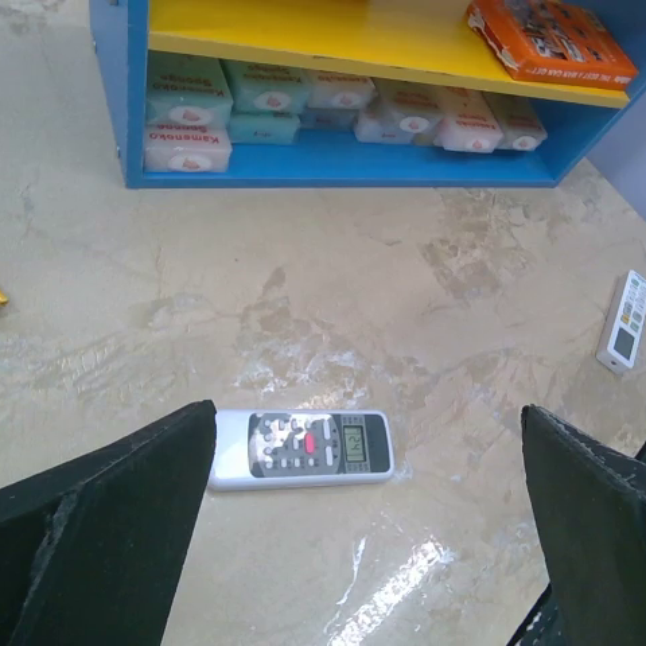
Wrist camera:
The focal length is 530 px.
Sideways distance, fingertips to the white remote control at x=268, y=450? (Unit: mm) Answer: 77 mm to the left
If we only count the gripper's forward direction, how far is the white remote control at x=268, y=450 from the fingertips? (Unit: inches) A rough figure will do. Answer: About 4 in
